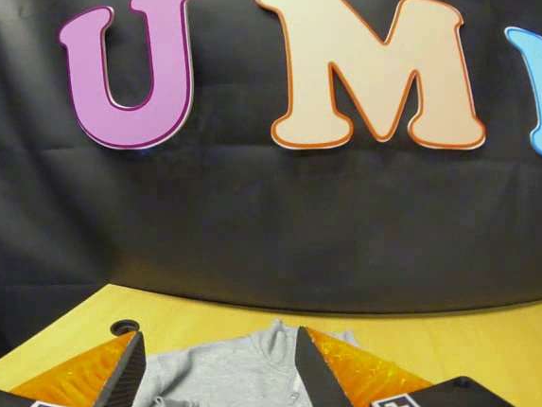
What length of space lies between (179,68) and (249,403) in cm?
53.5

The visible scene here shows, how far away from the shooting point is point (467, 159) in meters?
0.43

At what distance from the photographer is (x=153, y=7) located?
360 millimetres

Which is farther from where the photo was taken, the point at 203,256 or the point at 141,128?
the point at 203,256

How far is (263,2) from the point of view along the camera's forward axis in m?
0.39

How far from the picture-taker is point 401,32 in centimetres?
39.5

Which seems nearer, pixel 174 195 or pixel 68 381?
pixel 68 381

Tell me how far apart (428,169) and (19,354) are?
0.78 meters

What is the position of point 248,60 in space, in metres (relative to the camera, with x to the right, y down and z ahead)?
(-0.027, -0.253, 0.422)

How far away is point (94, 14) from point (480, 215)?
0.79m

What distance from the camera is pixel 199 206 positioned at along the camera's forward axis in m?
0.49

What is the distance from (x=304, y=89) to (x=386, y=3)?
256 mm

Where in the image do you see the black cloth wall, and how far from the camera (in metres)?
(274, 231), 0.499 metres

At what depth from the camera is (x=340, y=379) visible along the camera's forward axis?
0.10 metres

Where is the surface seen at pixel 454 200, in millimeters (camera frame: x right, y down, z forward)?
(317, -8, 450)

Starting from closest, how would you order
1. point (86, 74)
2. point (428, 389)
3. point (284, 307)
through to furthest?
1. point (428, 389)
2. point (86, 74)
3. point (284, 307)

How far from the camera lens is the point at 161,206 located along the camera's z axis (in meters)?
0.50

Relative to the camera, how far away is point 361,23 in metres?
0.40
